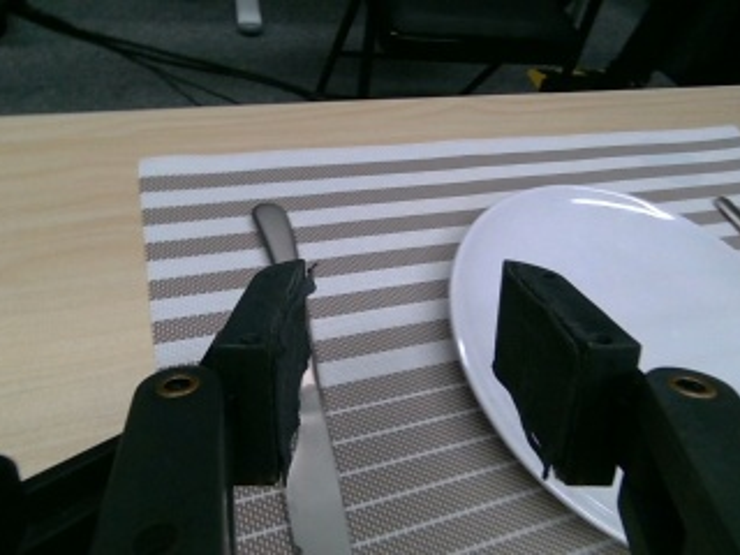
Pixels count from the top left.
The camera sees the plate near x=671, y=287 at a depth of 28 centimetres.
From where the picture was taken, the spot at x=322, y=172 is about 29 centimetres away.
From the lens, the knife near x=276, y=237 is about 26 centimetres away.
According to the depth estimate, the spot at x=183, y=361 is 21 centimetres from the camera.
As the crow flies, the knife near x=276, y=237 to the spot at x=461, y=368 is 11 centimetres.
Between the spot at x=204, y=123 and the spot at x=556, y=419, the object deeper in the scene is the spot at x=204, y=123.
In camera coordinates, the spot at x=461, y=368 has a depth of 23 centimetres.
